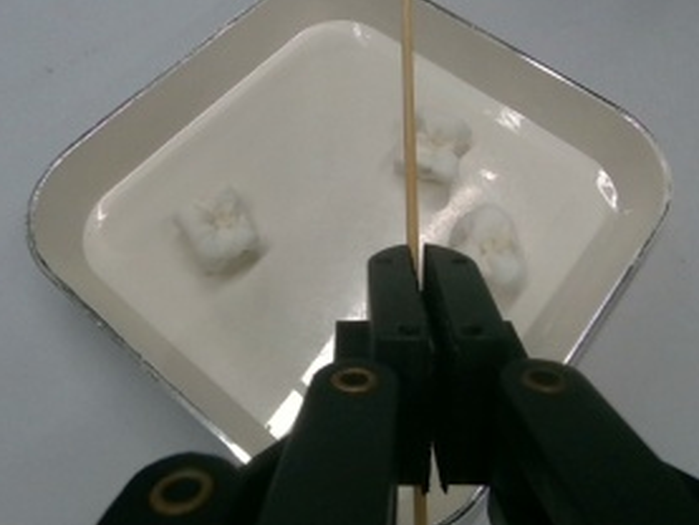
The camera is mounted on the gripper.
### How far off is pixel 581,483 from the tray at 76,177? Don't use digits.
Six inches

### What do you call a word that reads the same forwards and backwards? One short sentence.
A word that reads the same both ways is called a palindrome.

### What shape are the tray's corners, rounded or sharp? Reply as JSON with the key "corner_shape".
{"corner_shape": "rounded"}

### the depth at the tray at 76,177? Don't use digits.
Seven inches

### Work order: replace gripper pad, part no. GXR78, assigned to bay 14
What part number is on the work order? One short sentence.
The part number on the work order is GXR78.

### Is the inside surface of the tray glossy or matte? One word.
Glossy

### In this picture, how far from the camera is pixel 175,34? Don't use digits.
Eight inches

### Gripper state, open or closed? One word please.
Closed

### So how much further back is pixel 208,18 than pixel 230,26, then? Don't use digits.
One inch

